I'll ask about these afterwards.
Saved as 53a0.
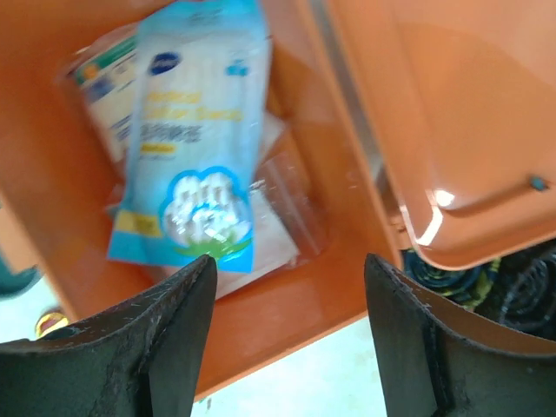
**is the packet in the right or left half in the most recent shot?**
Left

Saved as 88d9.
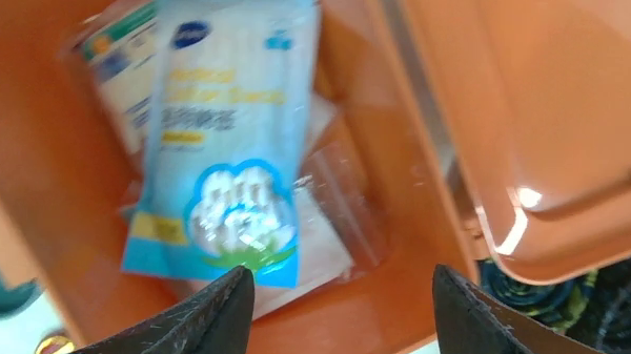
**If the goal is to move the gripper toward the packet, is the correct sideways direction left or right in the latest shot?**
Left

